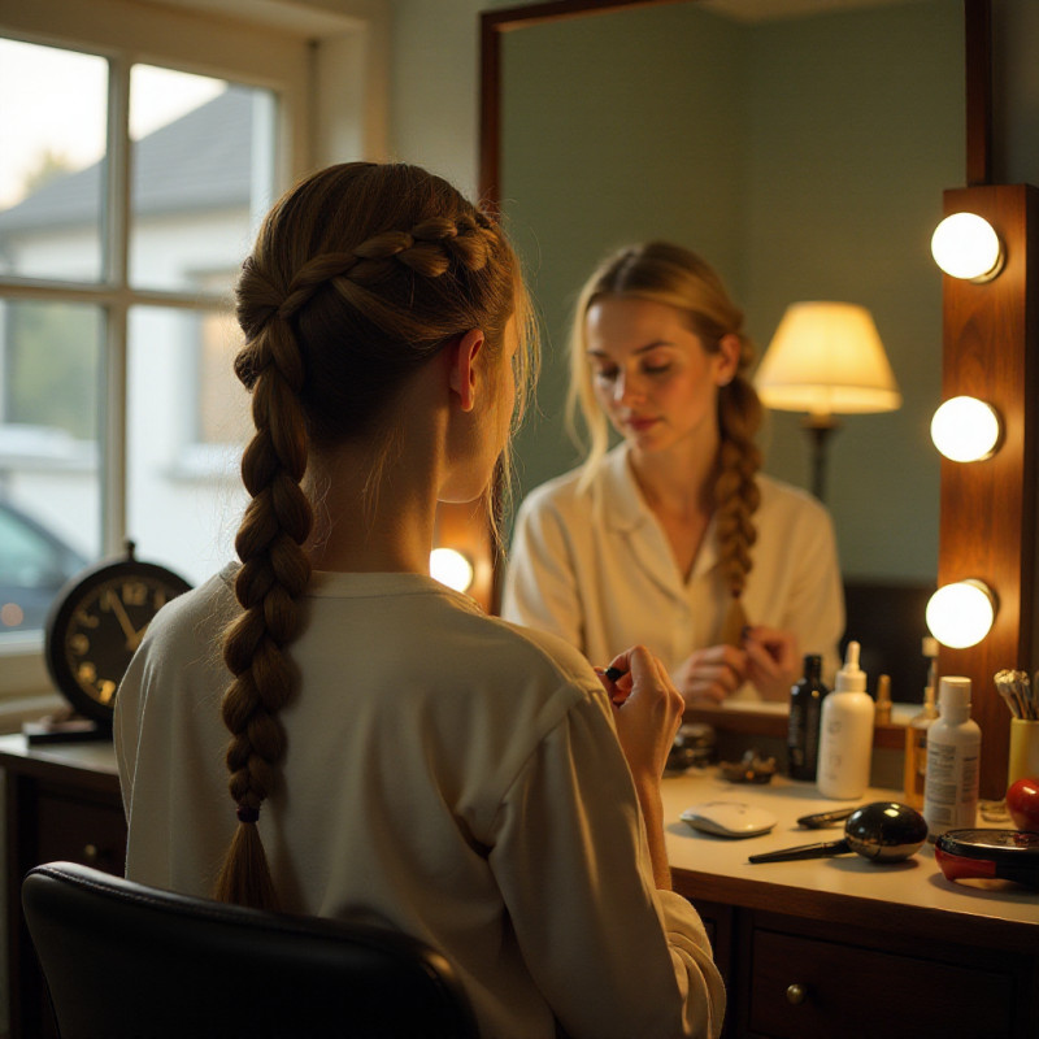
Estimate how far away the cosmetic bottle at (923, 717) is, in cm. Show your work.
Edges: (935, 639), (908, 804)
True size ≈ 20.8 cm
Size in the image = sqrt((935 - 908)^2 + (804 - 639)^2) = 167 px
Focal length ≈ 1250 px
Distance from the camera = focal length * true size / size in the image = 1250 * 20.8 / 167 = 155.7 cm
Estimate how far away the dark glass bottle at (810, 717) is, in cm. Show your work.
Edges: (815, 654), (796, 780)
True size ≈ 16.7 cm
Size in the image = sqrt((815 - 796)^2 + (780 - 654)^2) = 127 px
Distance from the camera = focal length * true size / size in the image = 1250 * 16.7 / 127 = 164.4 cm
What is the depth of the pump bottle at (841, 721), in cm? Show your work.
Edges: (853, 641), (841, 799)
True size ≈ 19.7 cm
Size in the image = sqrt((853 - 841)^2 + (799 - 641)^2) = 158 px
Distance from the camera = focal length * true size / size in the image = 1250 * 19.7 / 158 = 155.9 cm
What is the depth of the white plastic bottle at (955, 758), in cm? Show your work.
Edges: (956, 676), (947, 831)
True size ≈ 17.3 cm
Size in the image = sqrt((956 - 947)^2 + (831 - 676)^2) = 155 px
Distance from the camera = focal length * true size / size in the image = 1250 * 17.3 / 155 = 139.5 cm
